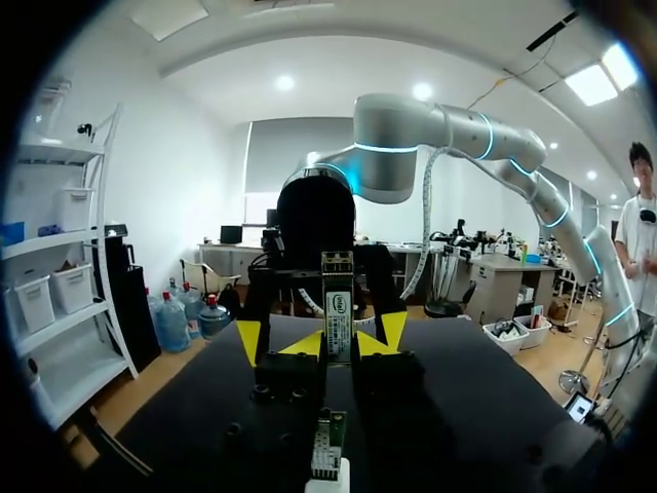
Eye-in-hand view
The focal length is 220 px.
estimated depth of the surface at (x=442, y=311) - 4.9 ft
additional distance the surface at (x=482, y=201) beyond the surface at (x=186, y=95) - 3.6 ft
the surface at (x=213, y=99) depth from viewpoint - 6.1 ft
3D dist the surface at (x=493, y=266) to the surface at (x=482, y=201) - 5.3 ft
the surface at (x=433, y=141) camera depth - 0.9 ft
